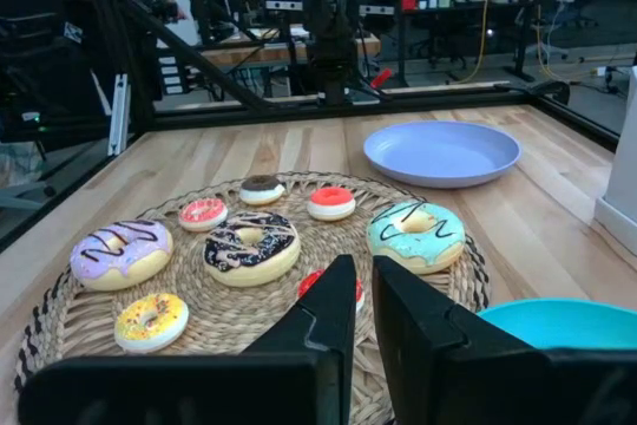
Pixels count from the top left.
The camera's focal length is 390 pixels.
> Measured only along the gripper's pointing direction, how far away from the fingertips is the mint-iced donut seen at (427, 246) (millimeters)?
176 mm from the fingertips.
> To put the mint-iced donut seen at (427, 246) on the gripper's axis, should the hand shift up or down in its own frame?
Move down.
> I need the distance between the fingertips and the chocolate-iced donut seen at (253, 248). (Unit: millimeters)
213 mm, roughly.
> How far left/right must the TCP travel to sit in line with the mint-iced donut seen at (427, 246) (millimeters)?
My estimate is 63 mm to the right.
